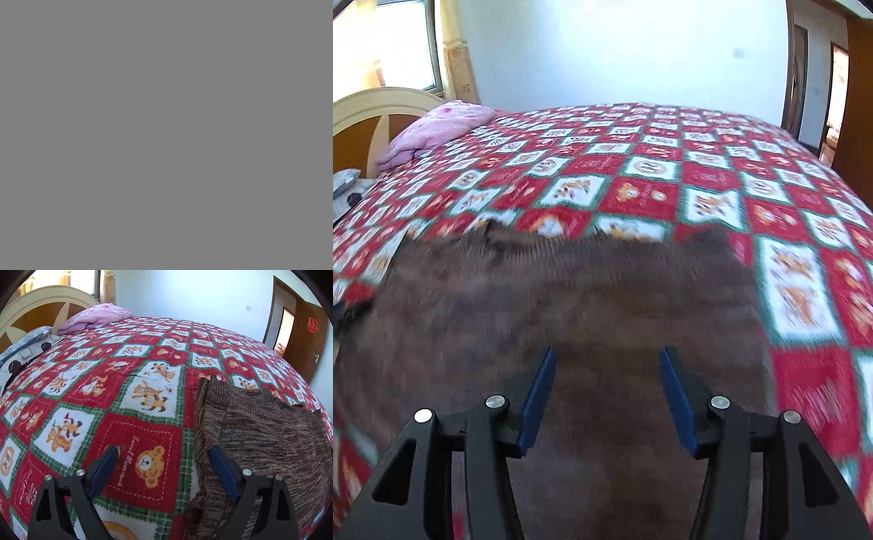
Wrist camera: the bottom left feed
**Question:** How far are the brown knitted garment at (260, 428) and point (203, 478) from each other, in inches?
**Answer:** That's roughly 4.1 inches.

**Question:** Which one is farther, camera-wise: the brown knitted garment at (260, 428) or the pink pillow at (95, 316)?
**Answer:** Probably the pink pillow.

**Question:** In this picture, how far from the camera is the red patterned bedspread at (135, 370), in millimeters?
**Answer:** Somewhere near 226 millimeters.

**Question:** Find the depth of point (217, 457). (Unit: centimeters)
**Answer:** 9.0 centimeters or so.

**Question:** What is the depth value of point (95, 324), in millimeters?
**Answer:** The depth is 677 millimeters.

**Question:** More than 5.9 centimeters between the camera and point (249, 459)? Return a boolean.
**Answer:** True

